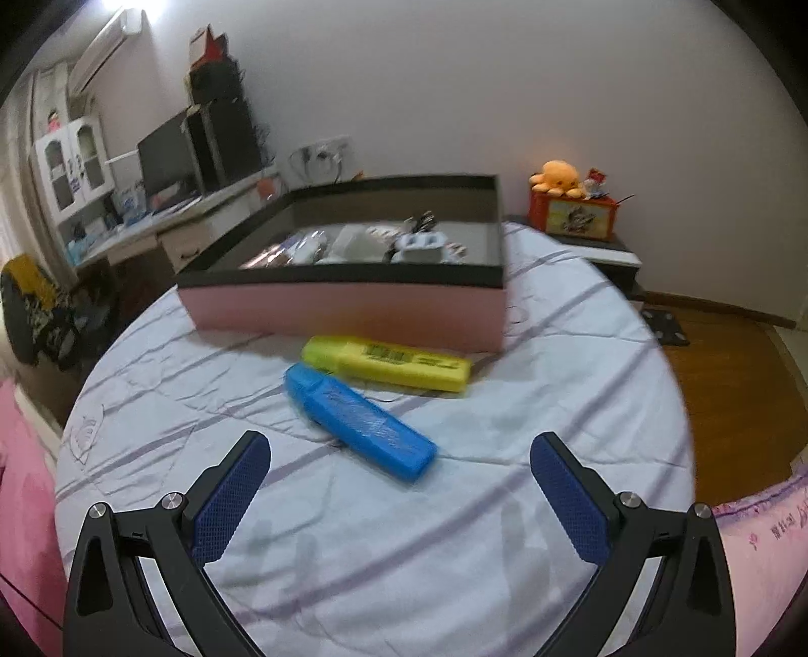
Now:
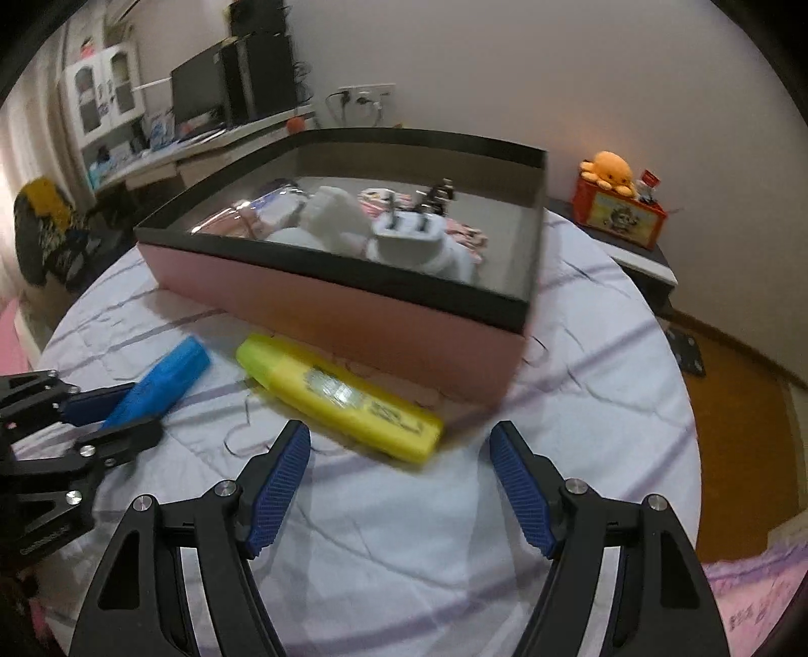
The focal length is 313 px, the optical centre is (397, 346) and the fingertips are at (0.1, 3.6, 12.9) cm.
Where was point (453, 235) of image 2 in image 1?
[447, 247]
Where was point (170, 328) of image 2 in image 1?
[225, 352]
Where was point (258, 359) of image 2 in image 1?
[323, 352]
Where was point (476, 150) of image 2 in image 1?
[438, 185]
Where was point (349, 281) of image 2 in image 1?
[389, 278]
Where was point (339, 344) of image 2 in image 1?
[374, 334]
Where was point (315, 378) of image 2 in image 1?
[375, 352]
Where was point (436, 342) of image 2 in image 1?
[451, 309]
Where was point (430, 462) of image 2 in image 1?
[468, 389]
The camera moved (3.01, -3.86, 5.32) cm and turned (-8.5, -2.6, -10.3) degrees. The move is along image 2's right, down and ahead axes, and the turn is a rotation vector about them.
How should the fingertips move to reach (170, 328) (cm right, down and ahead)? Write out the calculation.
Same point in image 1: (225, 352)
Lens distortion: too large to triangulate
Depth by eye ≈ 17.0 cm
Right of the camera ≈ -15.4 cm
Down from the camera ≈ -1.2 cm
Offset = (right, down, depth) - fingertips = (-15.4, -1.2, 17.0) - (0.1, 3.6, 12.9) = (-15.5, -4.8, 4.1) cm
Is that point where the fingertips would close? no
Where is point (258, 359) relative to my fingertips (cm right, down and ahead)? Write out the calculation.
Same point in image 1: (323, 352)
Lens distortion: too large to triangulate
Depth by eye ≈ 13.4 cm
Right of the camera ≈ -6.4 cm
Down from the camera ≈ 0.6 cm
Offset = (right, down, depth) - fingertips = (-6.4, 0.6, 13.4) - (0.1, 3.6, 12.9) = (-6.5, -3.0, 0.5) cm
Is that point where the fingertips would close? no
